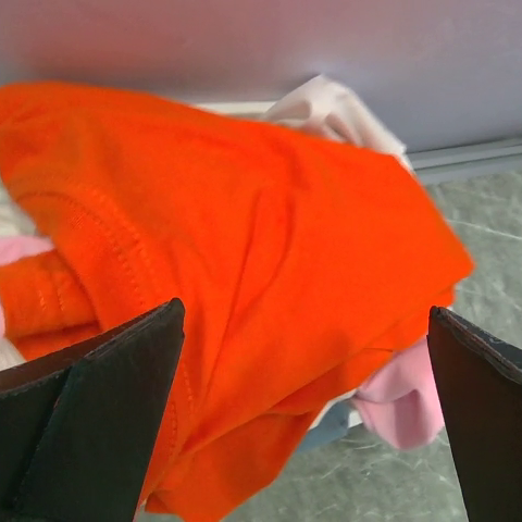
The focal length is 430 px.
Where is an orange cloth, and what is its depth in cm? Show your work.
Location: (307, 256)
Endpoints: (68, 83), (327, 399)
Span in the image = sqrt((327 - 68)^2 + (399 - 83)^2) = 409 px
True span: about 21.1 cm
Depth = focal length * true span / span in the image = 430 * 21.1 / 409 = 22.2 cm
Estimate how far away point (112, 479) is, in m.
0.100
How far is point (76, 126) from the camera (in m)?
0.203
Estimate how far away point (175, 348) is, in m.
0.143
